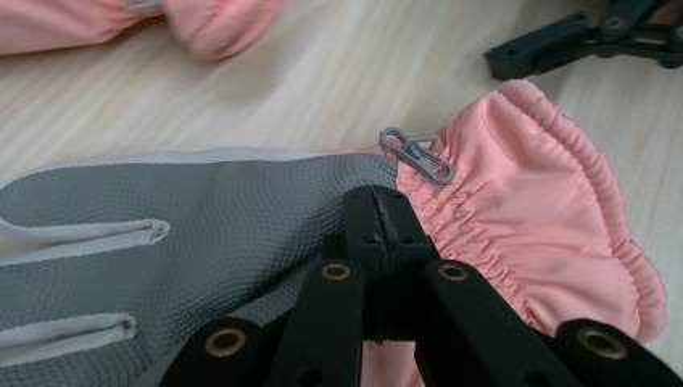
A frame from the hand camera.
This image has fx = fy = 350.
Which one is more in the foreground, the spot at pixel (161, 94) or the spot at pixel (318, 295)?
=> spot at pixel (318, 295)
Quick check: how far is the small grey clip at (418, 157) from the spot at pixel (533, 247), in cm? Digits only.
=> 5.6
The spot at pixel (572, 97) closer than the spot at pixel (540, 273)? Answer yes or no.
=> No.
